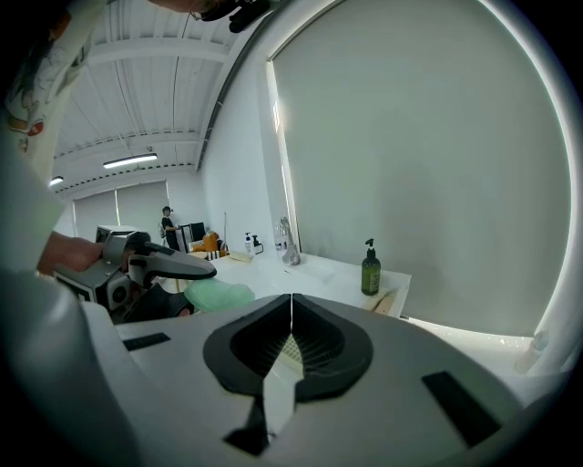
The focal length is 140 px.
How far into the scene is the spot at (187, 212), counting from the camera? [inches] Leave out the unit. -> 140.7
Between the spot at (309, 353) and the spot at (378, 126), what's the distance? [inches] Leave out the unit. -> 30.4
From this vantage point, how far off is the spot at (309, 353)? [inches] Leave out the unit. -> 3.1
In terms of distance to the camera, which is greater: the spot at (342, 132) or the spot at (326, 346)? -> spot at (342, 132)
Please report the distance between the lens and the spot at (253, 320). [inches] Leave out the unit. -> 2.7
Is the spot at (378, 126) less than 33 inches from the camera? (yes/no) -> Yes.
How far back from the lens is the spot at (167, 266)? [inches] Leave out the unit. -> 4.9
